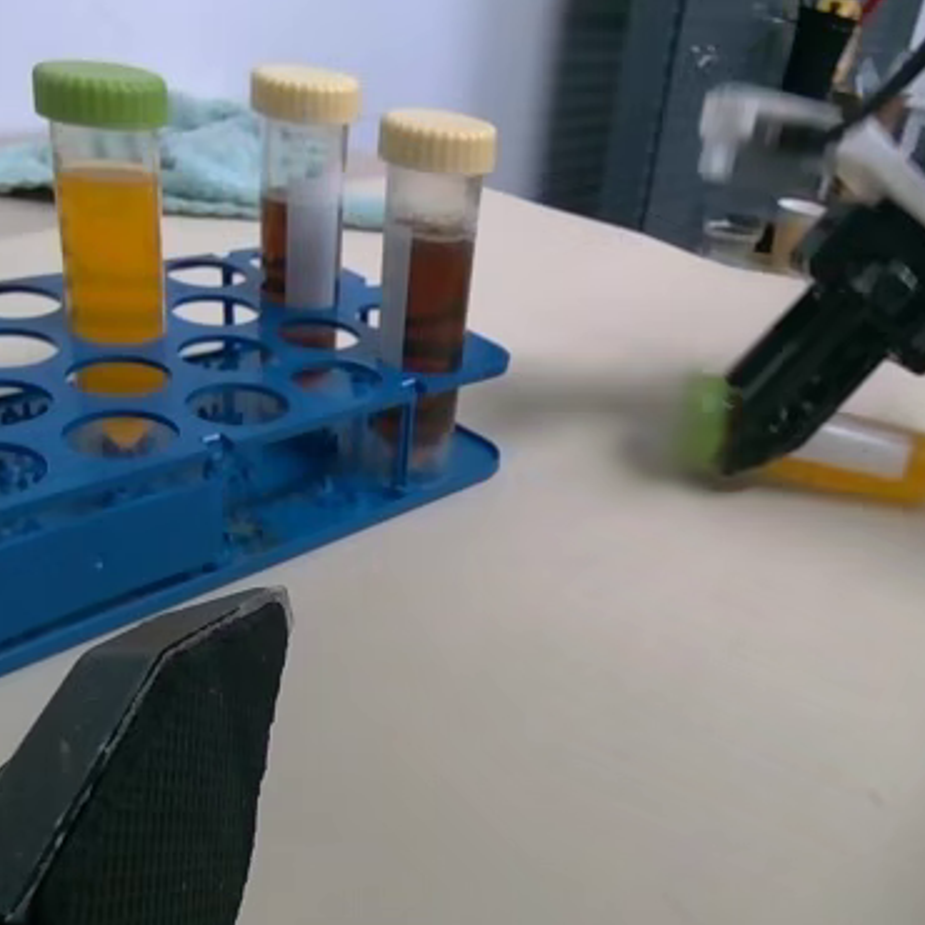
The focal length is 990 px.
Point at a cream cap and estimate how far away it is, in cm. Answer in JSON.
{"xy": [446, 143], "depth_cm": 27.6}
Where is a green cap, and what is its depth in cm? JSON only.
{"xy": [78, 93], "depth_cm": 25.6}
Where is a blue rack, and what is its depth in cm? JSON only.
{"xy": [38, 513], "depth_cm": 22.9}
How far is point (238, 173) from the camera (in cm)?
58.9
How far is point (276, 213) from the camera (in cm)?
32.8
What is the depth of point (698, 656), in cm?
27.7
